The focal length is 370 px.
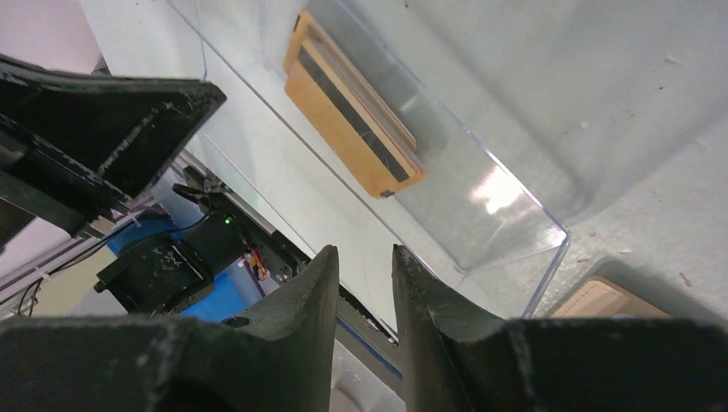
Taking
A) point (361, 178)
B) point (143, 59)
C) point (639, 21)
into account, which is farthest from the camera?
point (143, 59)

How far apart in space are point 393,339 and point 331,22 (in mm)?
299

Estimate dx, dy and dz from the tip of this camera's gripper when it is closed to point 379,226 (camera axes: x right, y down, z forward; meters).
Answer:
(0.010, -0.004, 0.121)

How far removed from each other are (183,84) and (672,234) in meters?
0.24

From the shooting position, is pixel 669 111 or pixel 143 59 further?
pixel 143 59

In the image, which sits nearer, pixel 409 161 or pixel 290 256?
pixel 409 161

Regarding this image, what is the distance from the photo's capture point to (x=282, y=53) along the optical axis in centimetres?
22.7

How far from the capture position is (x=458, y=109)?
0.17 metres

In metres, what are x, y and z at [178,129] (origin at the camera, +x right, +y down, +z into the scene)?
(-0.106, -0.044, 0.206)

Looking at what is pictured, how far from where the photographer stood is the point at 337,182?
0.897 feet

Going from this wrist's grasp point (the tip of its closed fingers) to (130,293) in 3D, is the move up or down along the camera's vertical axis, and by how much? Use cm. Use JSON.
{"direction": "down", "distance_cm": 6.8}

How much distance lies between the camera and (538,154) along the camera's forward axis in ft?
0.51

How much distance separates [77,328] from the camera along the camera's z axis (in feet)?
0.11

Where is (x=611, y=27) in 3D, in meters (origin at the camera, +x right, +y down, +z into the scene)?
(0.077, -0.057, 0.115)

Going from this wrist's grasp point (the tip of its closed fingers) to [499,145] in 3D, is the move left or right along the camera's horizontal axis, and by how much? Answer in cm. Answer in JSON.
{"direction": "right", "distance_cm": 6.0}

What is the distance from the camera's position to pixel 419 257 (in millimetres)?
261

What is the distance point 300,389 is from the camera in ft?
0.21

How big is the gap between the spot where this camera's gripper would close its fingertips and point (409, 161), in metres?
0.06

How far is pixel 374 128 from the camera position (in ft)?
0.64

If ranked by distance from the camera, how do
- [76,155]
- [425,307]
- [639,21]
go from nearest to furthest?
[425,307] < [639,21] < [76,155]

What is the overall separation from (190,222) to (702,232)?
672 millimetres

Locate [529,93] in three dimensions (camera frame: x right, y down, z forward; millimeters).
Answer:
(64, -45, 144)

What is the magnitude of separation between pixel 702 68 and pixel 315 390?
139 mm

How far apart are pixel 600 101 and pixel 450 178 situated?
81mm

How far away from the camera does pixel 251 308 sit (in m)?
0.09

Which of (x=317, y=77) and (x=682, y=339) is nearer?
(x=682, y=339)
